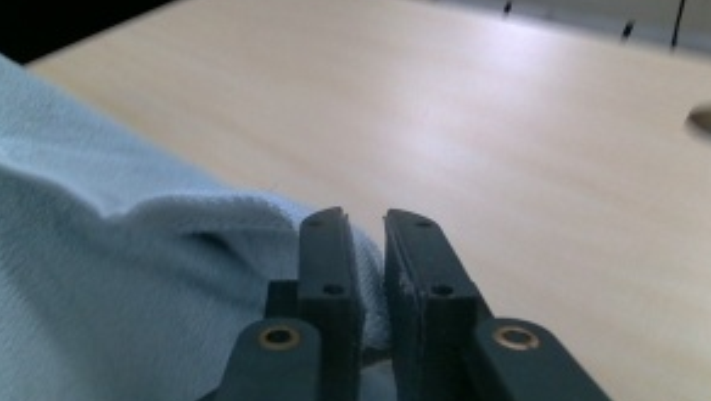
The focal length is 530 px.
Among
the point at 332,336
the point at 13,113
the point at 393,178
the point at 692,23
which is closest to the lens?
the point at 332,336

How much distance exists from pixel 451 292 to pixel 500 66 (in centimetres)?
39.1

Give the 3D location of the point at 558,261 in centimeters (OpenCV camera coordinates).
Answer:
(10.4, 3.1, 27.8)

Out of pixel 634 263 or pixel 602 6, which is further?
pixel 602 6

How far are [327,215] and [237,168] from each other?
0.255 metres

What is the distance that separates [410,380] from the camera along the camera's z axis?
3.29 inches

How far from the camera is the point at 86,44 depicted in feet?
1.801

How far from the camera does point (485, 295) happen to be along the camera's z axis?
26.4cm

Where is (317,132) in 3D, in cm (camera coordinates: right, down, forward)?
(-2.8, -4.9, 38.6)

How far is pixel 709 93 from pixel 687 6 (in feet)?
3.751

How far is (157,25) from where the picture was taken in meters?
0.570

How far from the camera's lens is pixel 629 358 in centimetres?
23.3

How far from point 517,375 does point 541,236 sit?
0.243 metres

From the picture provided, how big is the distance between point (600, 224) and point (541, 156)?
0.215ft

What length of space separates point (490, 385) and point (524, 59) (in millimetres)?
420

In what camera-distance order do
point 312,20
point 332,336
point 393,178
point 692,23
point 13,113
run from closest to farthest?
point 332,336
point 13,113
point 393,178
point 312,20
point 692,23

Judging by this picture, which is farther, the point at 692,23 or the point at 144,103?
the point at 692,23

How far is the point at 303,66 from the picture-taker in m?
0.467

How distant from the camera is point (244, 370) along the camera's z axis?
6.2cm

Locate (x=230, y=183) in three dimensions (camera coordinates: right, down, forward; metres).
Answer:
(-0.083, -0.011, 0.347)

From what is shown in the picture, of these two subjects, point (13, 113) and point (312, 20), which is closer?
point (13, 113)

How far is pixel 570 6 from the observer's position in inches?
57.92

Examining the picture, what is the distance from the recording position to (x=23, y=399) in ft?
0.681
